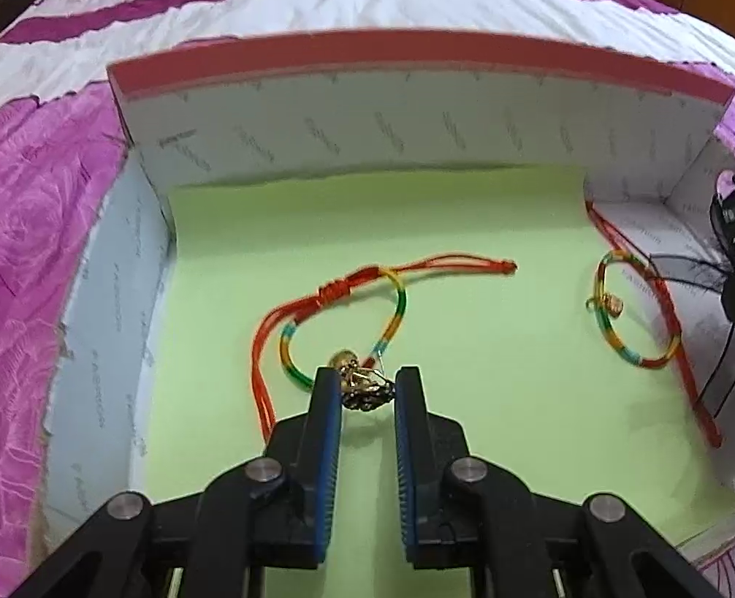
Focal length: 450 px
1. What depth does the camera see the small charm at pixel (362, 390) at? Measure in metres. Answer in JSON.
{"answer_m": 0.12}
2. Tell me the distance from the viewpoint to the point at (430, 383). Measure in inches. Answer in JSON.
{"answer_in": 6}
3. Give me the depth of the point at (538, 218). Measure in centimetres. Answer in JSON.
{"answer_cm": 19}
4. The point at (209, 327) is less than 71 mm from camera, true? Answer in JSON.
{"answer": false}
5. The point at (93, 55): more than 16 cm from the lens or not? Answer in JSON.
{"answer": true}
